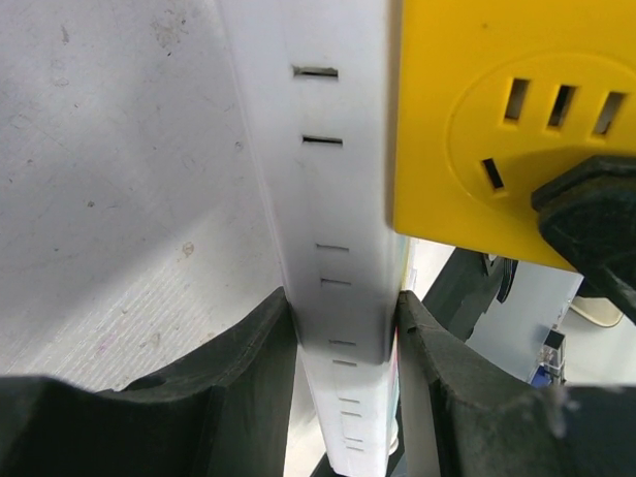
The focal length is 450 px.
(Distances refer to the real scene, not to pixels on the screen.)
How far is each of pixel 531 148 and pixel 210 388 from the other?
0.200ft

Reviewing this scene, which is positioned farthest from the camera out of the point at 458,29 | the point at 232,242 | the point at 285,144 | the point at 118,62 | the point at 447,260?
the point at 447,260

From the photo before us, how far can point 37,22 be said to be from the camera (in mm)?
121

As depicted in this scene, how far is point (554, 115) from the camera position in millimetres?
61

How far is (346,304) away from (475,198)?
2.10 inches

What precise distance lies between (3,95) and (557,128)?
130 millimetres

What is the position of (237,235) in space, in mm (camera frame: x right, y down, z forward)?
(-32, -1, 189)

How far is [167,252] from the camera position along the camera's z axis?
0.168m

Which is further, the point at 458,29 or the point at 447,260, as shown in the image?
the point at 447,260

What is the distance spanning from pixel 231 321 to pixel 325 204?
12.3 centimetres

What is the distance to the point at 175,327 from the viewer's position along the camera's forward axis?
0.592ft

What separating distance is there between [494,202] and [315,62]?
3.7 cm

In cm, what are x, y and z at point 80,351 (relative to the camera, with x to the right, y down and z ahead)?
(-7.9, 3.8, 15.6)

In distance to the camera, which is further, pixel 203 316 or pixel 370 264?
pixel 203 316

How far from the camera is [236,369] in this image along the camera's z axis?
0.274ft

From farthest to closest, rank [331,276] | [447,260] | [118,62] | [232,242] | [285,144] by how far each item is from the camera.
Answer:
[447,260], [232,242], [118,62], [331,276], [285,144]

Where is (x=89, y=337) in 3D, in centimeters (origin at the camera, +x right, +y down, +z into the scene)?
(-7.6, 3.3, 15.7)

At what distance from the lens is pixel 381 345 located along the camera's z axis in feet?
0.423

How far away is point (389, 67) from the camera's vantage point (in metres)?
0.069

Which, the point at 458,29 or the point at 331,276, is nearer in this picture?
the point at 458,29

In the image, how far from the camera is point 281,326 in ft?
0.381

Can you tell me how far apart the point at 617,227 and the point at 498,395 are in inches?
1.18

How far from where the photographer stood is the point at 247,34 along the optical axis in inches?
2.82
